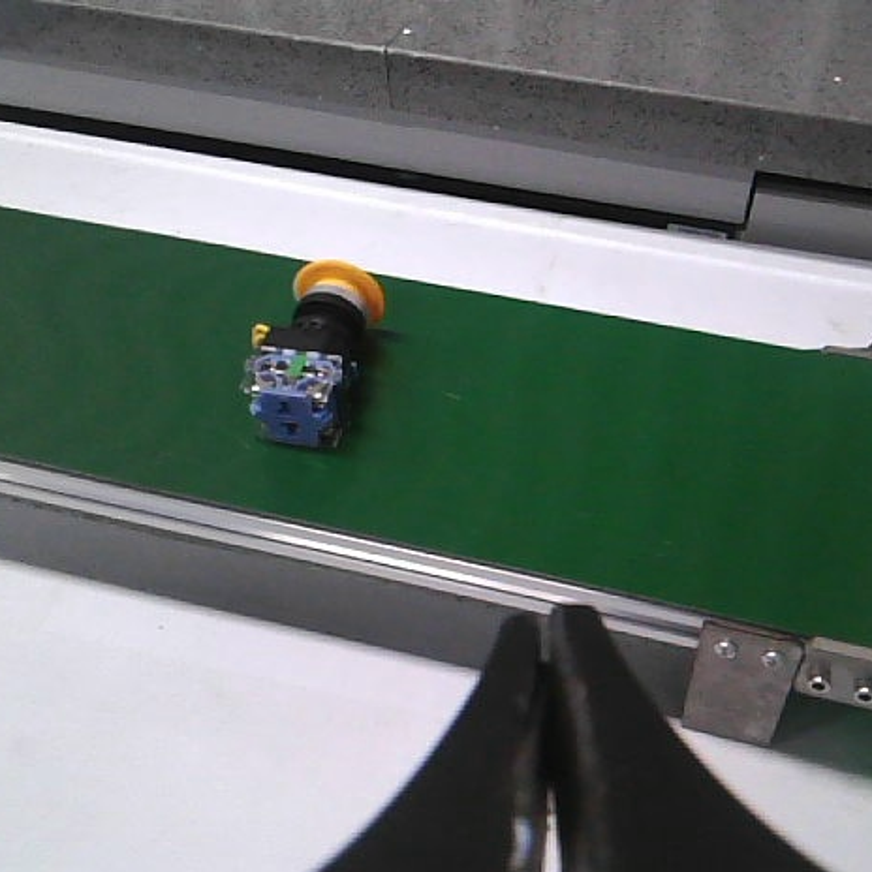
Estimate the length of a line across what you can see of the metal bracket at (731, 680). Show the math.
Physical size ≈ 3.4 cm
Edges: (691, 672), (789, 693)
Size in the image = √((789 − 691)² + (693 − 672)²) = 100 px
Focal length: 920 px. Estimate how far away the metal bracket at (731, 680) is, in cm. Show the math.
Distance = focal length × physical size / size in the image = 920 × 3.4 / 100 = 31.3 cm
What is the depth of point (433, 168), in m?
0.61
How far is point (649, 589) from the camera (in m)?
0.32
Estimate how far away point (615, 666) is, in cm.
9.6
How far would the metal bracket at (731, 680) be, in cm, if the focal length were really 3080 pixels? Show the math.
Distance = focal length × physical size / size in the image = 3080 × 3.4 / 100 = 104.7 cm
